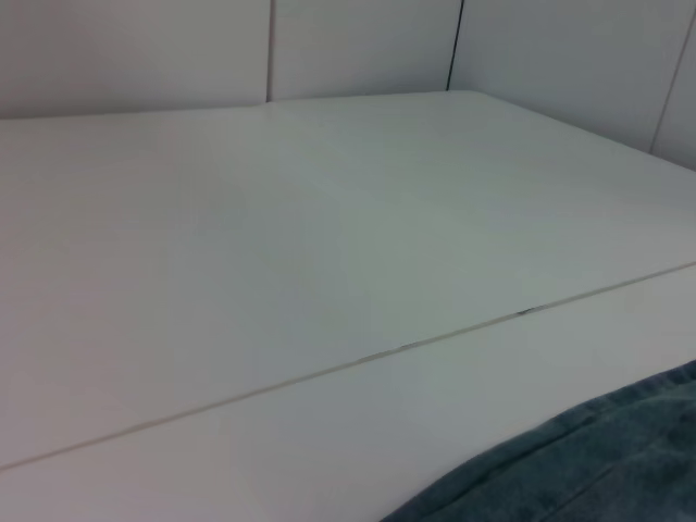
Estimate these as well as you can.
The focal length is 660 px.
Question: Depth to the surface at x=249, y=363, please. Answer in cm. A rough figure will do. Write numbers in words.
Answer: forty centimetres

Question: Depth to the surface at x=74, y=388, please. Answer in cm. A rough figure will do. Write numbers in words.
Answer: thirty-six centimetres

Question: Depth to the surface at x=119, y=343, please. Answer in cm. A rough figure will do. Write numbers in words.
Answer: forty centimetres

Question: Depth to the surface at x=128, y=253, please. Answer in cm. A rough figure will do. Write numbers in words.
Answer: fifty-one centimetres

Question: Depth to the surface at x=607, y=461, please. Answer in cm. A rough figure will do. Write numbers in words.
Answer: thirty-five centimetres

Question: Depth to the surface at x=74, y=309, please. Answer in cm. A rough figure will do. Write numbers in words.
Answer: forty-three centimetres

Question: Report the point-to-point distance between the surface at x=74, y=309 and the surface at x=128, y=253. Answer in cm. A rough figure will do. Write numbers in words.
Answer: eight centimetres

Question: Need depth of the surface at x=298, y=457 from the camera. Answer in cm. A rough figure will do. Write numbers in words.
Answer: thirty-three centimetres

